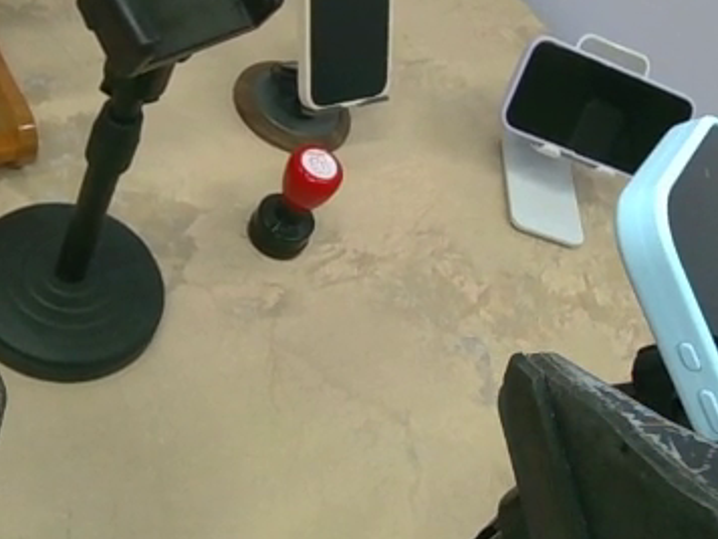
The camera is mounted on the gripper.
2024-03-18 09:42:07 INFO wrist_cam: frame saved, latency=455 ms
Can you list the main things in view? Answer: There is a stamp with a red knob, a black stand with a round base, a phone-like device on a round stand, a white-framed screen on a stand, a light blue device and part of a dark gripper.
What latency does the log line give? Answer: The log line gives a latency of 455 ms.
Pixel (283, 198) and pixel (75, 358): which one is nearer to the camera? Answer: pixel (75, 358)
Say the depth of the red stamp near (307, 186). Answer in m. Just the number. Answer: 0.520
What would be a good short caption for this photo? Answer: Desk with stands and a small stamp
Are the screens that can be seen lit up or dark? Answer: The screens that can be seen are dark.
